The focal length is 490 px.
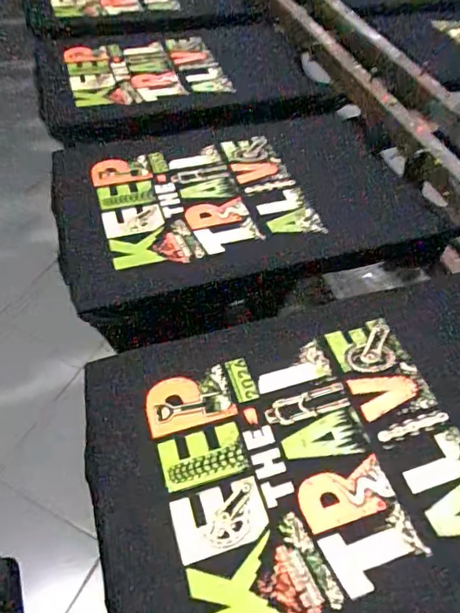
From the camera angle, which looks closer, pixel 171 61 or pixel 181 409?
pixel 181 409

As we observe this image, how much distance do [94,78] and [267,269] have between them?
0.565 meters

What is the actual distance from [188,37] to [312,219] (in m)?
0.553

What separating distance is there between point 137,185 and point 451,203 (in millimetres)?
541

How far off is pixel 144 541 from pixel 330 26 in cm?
108.3

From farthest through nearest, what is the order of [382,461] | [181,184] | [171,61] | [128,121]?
[171,61], [128,121], [181,184], [382,461]

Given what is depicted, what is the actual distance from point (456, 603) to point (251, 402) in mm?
286

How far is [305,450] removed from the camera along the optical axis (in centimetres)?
57.7

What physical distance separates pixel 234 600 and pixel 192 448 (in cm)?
15.4

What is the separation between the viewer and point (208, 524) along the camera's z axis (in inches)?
20.65

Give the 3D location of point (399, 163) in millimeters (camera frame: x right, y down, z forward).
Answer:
(359, -303, 1021)

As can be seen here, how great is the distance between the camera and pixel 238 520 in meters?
0.529

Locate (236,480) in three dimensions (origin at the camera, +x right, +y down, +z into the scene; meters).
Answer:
(0.007, 0.190, 0.553)

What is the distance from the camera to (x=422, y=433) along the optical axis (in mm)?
591

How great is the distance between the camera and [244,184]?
0.858m

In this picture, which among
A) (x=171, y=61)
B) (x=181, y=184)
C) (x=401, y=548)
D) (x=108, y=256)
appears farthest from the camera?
(x=171, y=61)

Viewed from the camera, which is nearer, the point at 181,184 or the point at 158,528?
the point at 158,528

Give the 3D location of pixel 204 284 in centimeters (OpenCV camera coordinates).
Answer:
(-4.0, -3.4, 77.0)

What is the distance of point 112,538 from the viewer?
1.672ft

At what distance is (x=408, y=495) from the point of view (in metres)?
0.547

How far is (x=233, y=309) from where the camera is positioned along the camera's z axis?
0.791 meters

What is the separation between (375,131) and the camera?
3.226ft
